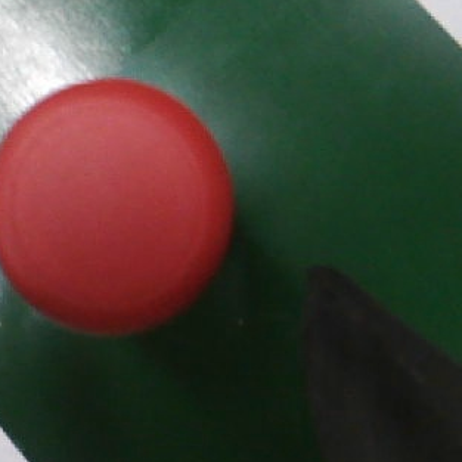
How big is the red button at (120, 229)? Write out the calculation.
Real span ≈ 4.3 cm
Edges: (53, 94), (166, 320)
Span in pixels = √((166 − 53)² + (320 − 94)²) = 253 px
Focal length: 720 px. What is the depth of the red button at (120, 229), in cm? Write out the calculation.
Distance from the camera = focal length × real span ÷ span in pixels = 720 × 4.3 ÷ 253 = 12.2 cm
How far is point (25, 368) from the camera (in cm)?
17.9
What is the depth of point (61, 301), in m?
0.12
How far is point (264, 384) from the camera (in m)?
0.18
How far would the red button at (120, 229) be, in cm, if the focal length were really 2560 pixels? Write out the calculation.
Distance from the camera = focal length × real span ÷ span in pixels = 2560 × 4.3 ÷ 253 = 43.5 cm
